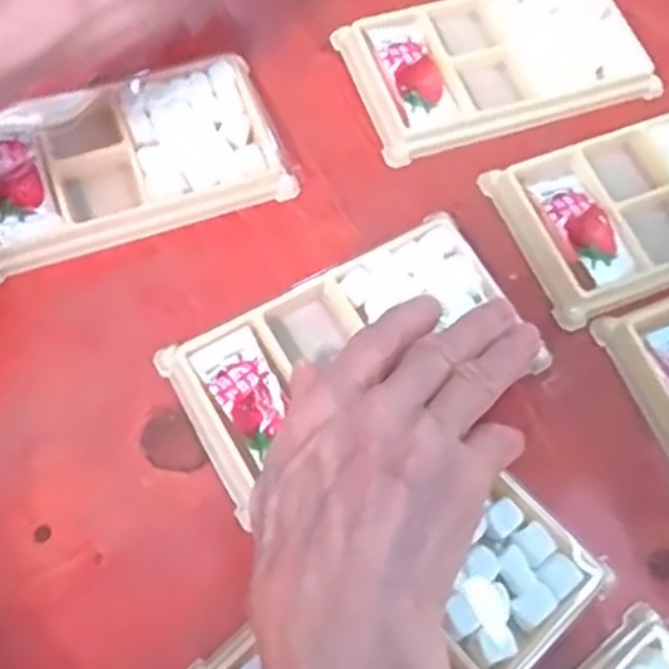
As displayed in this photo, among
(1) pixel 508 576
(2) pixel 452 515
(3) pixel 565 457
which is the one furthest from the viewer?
(3) pixel 565 457

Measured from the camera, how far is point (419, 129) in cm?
37.7

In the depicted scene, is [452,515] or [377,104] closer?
[452,515]

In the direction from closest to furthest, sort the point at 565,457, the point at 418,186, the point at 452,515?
the point at 452,515 < the point at 565,457 < the point at 418,186

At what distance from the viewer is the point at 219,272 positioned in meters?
0.350

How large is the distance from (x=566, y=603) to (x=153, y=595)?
14.5cm

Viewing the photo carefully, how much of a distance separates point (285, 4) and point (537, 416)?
0.792 feet

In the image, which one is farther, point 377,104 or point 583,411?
point 377,104

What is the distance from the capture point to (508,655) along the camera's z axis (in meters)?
0.285

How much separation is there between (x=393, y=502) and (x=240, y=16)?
276 mm

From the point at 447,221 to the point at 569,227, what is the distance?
0.166 feet

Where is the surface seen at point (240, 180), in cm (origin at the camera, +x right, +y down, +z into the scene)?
(-4.0, -6.6, 35.9)

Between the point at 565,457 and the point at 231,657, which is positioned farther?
the point at 565,457

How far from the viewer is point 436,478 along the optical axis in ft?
0.854

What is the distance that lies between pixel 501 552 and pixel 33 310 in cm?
20.6

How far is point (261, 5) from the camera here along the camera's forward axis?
0.423 m

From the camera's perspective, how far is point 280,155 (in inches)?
14.68

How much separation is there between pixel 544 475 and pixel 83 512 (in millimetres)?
175

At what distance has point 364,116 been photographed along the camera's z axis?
390mm

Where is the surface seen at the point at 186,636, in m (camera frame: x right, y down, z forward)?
(-0.051, 0.105, 0.290)

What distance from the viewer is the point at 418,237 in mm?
351

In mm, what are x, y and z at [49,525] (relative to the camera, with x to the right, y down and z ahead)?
(-104, 69, 303)

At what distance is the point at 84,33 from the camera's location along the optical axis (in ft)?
0.967
